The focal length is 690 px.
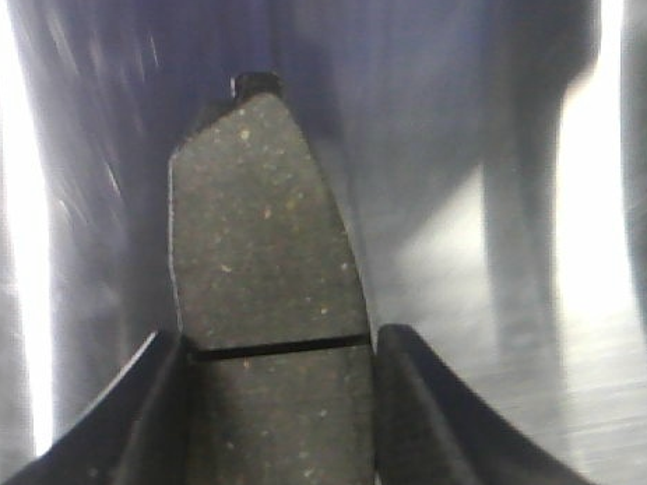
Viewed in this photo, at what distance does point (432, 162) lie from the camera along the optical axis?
0.218m

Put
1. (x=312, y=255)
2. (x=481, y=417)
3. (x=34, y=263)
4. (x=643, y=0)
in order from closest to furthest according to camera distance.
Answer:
(x=481, y=417) → (x=312, y=255) → (x=34, y=263) → (x=643, y=0)

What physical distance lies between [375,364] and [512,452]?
0.040 metres

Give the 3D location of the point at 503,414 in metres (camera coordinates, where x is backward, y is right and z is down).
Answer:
(-0.201, 0.050, 0.048)

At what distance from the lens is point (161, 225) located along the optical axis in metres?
0.200

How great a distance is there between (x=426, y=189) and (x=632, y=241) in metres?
0.066

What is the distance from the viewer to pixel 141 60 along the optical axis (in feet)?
0.695

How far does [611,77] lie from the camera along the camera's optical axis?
233 millimetres

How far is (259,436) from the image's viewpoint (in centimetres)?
11.7

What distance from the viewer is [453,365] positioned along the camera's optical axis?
203 millimetres

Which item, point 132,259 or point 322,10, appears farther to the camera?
point 322,10

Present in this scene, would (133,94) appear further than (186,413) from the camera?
Yes

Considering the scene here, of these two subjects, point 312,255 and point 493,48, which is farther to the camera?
point 493,48

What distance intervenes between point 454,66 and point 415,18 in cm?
2.1

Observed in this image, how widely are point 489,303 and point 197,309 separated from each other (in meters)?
0.117

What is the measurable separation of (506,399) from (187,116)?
0.125 metres

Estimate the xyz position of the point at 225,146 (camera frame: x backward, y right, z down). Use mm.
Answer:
(-126, -18, -18)

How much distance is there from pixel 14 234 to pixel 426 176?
12.4 cm

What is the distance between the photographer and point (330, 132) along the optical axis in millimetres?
215

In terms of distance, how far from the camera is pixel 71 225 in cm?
19.9

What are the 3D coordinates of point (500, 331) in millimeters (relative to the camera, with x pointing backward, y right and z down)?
(-208, 52, 26)

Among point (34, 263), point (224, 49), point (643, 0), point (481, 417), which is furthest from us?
point (643, 0)

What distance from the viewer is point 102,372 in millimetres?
192
